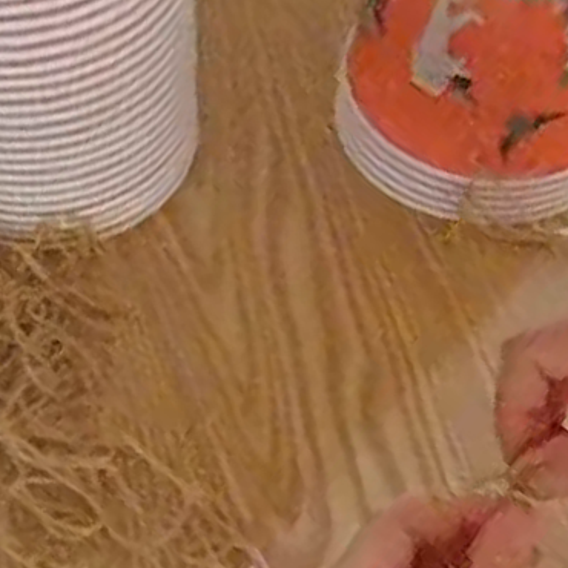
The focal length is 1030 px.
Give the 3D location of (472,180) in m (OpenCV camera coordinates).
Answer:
(0.097, -0.053, 0.546)

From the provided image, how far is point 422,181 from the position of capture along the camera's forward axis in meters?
0.558

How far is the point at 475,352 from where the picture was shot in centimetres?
52.7

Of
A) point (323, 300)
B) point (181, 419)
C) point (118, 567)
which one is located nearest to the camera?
point (118, 567)

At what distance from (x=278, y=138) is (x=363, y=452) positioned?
0.628ft

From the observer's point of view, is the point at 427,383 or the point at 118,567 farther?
the point at 427,383

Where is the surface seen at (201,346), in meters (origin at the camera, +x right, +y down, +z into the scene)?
(-0.041, 0.031, 0.517)

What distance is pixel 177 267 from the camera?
1.790 feet

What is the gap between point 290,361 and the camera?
1.694 ft

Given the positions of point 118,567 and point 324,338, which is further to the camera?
point 324,338

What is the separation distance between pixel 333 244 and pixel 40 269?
155 millimetres

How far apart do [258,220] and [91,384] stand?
5.29 inches

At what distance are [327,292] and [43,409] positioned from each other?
0.159 m

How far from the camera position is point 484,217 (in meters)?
0.557

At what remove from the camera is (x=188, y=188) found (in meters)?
0.572

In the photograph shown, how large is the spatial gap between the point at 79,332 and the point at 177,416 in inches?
2.65

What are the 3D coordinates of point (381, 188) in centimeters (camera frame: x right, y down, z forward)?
(5.3, -5.2, 57.2)

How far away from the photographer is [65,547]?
446mm

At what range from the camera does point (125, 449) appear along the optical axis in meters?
0.467

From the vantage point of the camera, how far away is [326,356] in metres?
0.520

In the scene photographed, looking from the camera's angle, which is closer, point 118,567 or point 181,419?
point 118,567

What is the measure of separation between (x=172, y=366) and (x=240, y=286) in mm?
60

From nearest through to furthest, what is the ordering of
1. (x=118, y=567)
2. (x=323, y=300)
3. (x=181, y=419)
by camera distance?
(x=118, y=567)
(x=181, y=419)
(x=323, y=300)
